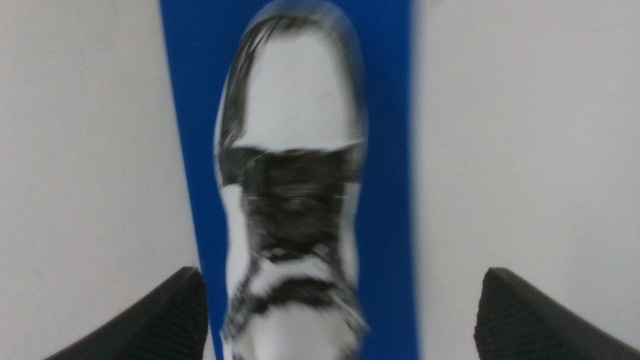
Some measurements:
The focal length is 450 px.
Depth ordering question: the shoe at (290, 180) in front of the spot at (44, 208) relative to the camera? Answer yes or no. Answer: yes
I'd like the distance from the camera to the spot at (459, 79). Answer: 19.8 centimetres
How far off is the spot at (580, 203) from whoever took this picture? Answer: 21.5 centimetres
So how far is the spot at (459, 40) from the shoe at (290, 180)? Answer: 9.8 centimetres
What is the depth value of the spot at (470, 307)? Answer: 22.0 centimetres
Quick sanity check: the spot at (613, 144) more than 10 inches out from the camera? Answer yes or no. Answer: no
